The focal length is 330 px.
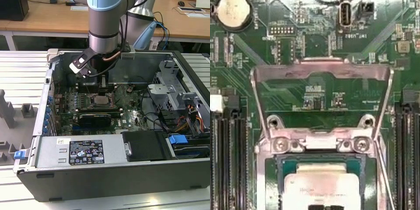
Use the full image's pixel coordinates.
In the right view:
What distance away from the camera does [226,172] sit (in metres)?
0.192

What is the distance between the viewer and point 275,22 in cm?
19.3

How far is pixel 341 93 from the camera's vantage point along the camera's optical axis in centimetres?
19.3

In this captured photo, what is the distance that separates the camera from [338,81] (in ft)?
0.634

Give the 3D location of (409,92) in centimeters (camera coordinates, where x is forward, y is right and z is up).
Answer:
(17.7, 5.1, 0.7)

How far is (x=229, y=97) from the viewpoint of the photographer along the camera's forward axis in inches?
7.06

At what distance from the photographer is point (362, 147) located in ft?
0.623

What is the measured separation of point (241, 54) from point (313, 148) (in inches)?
2.75

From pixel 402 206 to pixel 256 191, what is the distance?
86 millimetres

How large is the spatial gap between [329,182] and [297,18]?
0.097m

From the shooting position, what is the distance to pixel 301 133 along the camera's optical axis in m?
0.190

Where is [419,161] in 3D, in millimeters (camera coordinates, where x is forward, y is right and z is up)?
(192, 61, -32)

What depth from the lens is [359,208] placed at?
186mm

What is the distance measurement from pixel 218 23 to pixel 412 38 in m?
0.115
